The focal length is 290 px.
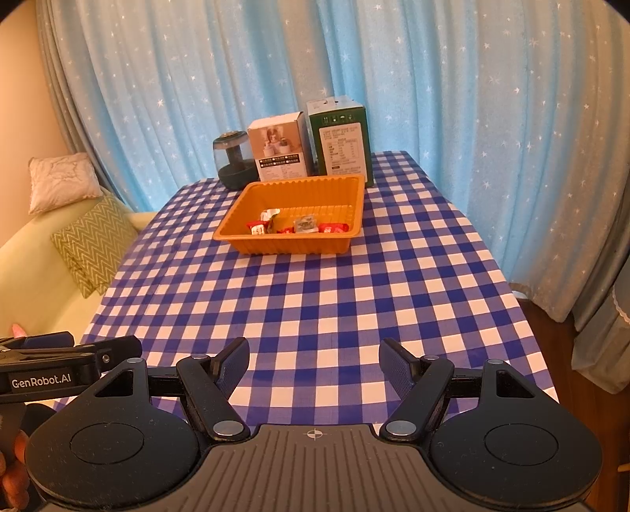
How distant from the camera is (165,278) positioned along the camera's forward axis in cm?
56.9

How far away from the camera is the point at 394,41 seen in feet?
2.081

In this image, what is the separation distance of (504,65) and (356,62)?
1.565ft

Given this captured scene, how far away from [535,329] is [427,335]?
1.169 meters

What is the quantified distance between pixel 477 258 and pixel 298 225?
34.2 centimetres

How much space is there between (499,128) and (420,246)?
2.013 feet

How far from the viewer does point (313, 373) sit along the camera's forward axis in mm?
362

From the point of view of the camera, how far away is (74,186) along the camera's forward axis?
1.096m

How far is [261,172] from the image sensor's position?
770 millimetres

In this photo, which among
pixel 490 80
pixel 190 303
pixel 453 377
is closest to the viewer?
pixel 453 377

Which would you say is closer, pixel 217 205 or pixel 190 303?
pixel 190 303

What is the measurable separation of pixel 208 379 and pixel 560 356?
1.495m

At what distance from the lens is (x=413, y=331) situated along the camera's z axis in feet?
1.252

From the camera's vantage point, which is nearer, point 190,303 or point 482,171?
point 190,303

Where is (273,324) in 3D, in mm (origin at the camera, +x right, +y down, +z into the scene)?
(-63, 78, 436)

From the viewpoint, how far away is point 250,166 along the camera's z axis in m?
0.811

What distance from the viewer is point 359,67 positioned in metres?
0.778

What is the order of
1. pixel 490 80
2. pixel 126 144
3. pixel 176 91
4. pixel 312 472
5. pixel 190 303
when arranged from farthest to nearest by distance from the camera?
1. pixel 126 144
2. pixel 176 91
3. pixel 490 80
4. pixel 190 303
5. pixel 312 472

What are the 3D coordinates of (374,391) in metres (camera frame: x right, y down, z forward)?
(0.071, 0.142, 0.327)

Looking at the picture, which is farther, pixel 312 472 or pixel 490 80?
pixel 490 80

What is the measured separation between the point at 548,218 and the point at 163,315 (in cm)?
132.8

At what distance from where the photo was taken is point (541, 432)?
0.146 ft

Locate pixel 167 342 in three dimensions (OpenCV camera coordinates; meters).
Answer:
(-0.247, 0.116, 0.438)
